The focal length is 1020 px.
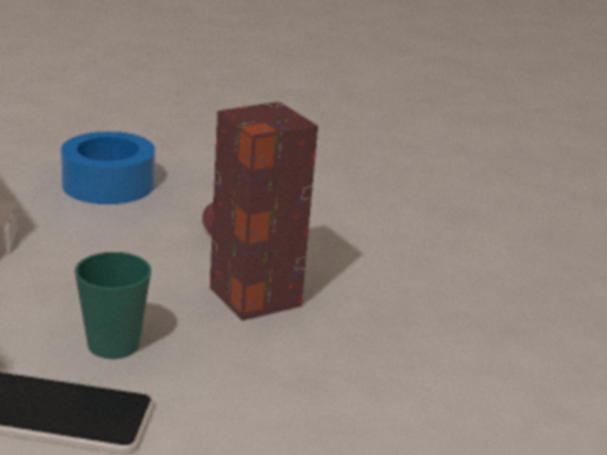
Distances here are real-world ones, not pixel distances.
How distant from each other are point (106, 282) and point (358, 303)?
0.852 ft

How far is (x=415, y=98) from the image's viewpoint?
159.7cm

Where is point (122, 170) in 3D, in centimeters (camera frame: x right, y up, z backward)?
(-21.0, 6.6, -117.2)

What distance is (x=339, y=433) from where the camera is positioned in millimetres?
845

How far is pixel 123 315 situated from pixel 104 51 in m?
0.929

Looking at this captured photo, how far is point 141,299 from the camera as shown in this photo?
34.98 inches

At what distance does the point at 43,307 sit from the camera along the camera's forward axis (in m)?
0.974

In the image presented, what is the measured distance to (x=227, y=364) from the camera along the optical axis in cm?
91.8

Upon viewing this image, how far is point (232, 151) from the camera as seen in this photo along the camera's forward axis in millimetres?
936

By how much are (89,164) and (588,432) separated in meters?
0.613

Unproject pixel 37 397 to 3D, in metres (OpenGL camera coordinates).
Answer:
(-0.222, -0.143, -0.834)

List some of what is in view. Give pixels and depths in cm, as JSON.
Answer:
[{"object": "box", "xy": [262, 208], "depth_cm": 93.7}, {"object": "cup", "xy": [112, 306], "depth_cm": 87.3}]

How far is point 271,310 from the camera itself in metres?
0.998

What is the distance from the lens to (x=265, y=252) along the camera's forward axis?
3.157 feet
